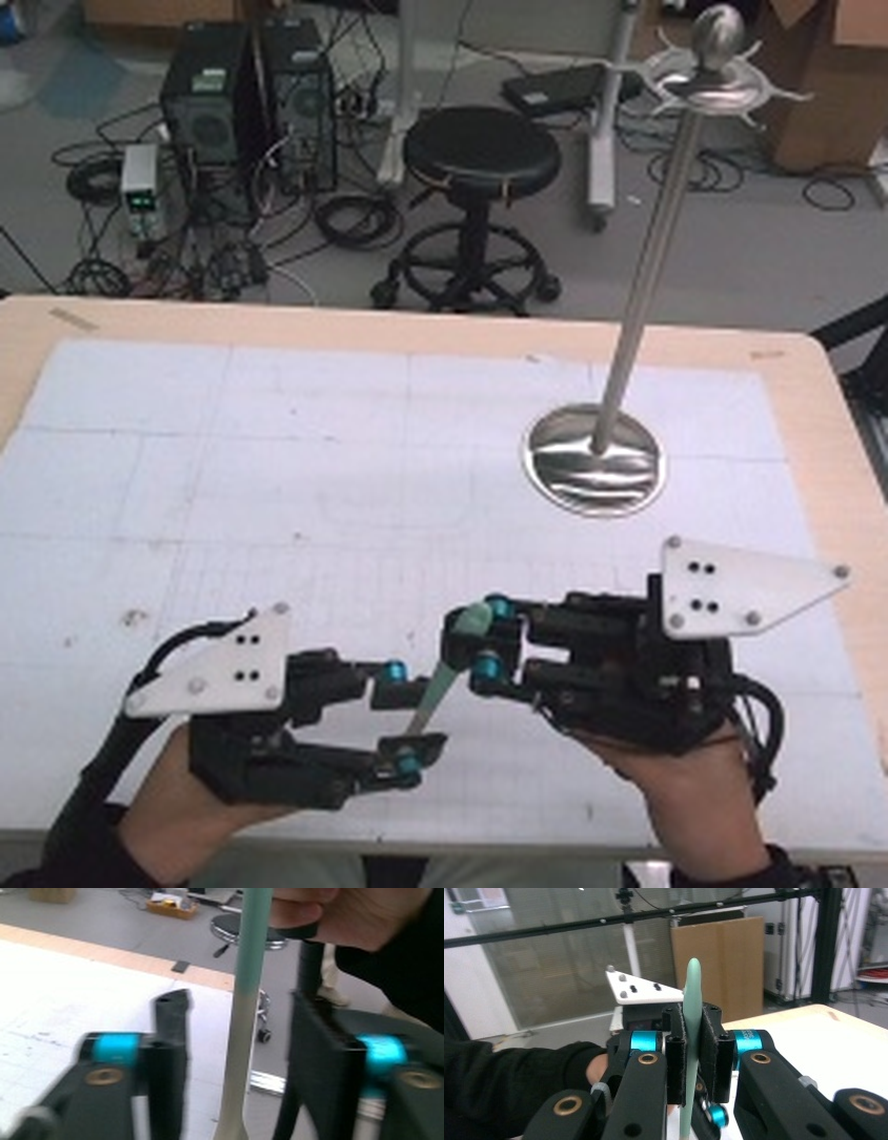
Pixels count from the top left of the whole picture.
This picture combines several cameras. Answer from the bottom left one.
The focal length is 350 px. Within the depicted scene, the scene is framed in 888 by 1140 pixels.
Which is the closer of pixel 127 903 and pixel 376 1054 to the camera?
pixel 376 1054

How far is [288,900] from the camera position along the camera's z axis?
172mm

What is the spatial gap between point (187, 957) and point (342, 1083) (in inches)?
87.74

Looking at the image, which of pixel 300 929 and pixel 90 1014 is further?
pixel 90 1014

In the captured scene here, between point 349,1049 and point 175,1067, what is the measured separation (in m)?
0.039

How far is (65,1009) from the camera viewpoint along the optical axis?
1.287ft

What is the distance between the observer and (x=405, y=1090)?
0.225 feet

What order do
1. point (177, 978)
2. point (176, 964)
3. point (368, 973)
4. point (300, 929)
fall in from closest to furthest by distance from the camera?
point (300, 929) → point (368, 973) → point (177, 978) → point (176, 964)

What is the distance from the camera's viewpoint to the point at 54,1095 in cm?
6.9

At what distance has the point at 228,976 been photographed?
57.3 centimetres

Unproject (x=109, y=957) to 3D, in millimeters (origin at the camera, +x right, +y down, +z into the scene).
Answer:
(-175, -89, 540)

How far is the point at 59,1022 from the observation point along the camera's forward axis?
0.368m

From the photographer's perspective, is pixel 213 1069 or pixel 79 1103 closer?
pixel 79 1103

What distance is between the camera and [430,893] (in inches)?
7.91

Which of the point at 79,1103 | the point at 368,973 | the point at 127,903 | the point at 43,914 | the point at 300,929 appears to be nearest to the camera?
the point at 79,1103

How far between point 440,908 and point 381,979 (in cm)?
5.6

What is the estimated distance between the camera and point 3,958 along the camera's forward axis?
0.468m

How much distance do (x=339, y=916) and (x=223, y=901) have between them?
3.448 metres

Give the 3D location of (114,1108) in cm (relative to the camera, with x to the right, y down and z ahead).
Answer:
(-1.9, 1.6, 6.1)

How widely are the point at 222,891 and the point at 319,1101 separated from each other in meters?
3.882

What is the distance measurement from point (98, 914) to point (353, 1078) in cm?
287.4

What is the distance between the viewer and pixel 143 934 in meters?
2.468

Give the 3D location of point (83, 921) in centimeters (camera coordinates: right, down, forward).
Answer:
(-100.5, -67.3, 249.3)
